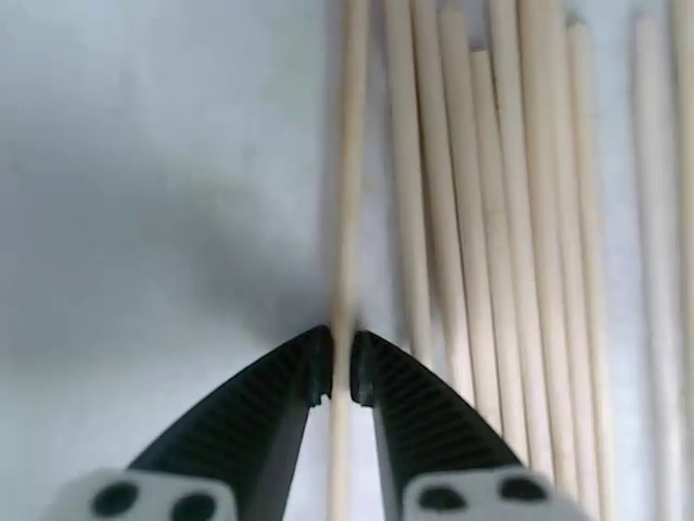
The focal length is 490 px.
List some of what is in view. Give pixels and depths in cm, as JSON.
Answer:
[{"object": "outermost single chopstick", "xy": [347, 195], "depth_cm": 14.4}]

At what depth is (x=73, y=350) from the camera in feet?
0.481

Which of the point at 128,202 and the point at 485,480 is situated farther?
the point at 128,202

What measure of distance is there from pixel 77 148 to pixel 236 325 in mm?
66

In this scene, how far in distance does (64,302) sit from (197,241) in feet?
0.139

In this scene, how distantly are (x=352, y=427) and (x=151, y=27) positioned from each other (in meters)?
0.125

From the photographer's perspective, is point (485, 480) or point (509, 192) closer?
point (485, 480)

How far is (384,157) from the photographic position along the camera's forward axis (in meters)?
0.146

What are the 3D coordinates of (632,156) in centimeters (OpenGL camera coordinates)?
(8.5, 3.2, -15.2)

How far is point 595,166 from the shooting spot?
15.0cm

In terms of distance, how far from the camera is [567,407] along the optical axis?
0.161m

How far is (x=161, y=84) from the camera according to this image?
0.132m

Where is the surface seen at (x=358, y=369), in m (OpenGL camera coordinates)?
(0.000, -0.028, -0.126)

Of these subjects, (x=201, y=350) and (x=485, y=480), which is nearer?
(x=485, y=480)

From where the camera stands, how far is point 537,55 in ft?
0.460

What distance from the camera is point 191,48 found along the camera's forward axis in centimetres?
13.0

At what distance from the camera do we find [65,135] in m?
0.132
